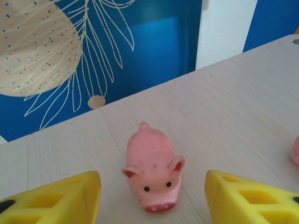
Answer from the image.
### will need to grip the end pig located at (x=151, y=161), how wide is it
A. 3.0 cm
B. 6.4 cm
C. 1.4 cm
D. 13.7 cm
A

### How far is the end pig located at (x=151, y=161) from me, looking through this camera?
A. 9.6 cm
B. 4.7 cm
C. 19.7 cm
A

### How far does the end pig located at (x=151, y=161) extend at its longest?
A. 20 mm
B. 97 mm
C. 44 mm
C

